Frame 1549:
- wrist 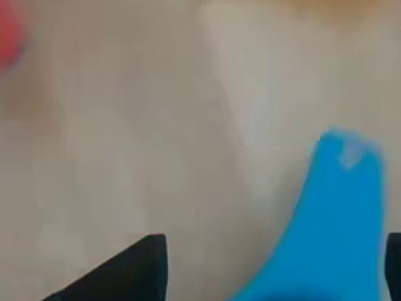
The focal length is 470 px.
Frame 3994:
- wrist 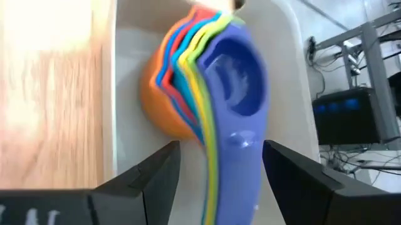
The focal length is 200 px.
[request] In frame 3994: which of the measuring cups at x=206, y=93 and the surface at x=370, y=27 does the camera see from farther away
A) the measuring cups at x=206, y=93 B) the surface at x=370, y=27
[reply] B) the surface at x=370, y=27
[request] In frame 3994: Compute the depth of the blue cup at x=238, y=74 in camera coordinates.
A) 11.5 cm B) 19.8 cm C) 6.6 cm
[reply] A) 11.5 cm
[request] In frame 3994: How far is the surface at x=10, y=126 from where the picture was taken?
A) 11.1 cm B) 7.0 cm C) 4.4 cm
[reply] A) 11.1 cm
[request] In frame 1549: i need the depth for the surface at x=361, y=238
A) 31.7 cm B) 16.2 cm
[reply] B) 16.2 cm
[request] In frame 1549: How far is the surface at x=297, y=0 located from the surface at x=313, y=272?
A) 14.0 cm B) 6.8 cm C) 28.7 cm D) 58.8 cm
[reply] A) 14.0 cm
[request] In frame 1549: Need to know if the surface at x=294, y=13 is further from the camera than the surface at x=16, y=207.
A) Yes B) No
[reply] A) Yes
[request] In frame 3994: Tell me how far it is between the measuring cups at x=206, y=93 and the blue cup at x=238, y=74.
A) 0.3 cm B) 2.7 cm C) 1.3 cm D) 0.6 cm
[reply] B) 2.7 cm
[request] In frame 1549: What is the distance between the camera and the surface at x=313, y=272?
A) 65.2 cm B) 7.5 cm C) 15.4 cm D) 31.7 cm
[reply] C) 15.4 cm
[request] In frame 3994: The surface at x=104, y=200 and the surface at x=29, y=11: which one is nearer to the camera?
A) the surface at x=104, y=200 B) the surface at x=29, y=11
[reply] A) the surface at x=104, y=200
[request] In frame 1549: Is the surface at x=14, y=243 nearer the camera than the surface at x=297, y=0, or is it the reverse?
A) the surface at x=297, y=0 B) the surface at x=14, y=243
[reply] B) the surface at x=14, y=243
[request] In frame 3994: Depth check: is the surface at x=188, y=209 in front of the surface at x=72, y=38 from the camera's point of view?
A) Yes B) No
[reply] B) No
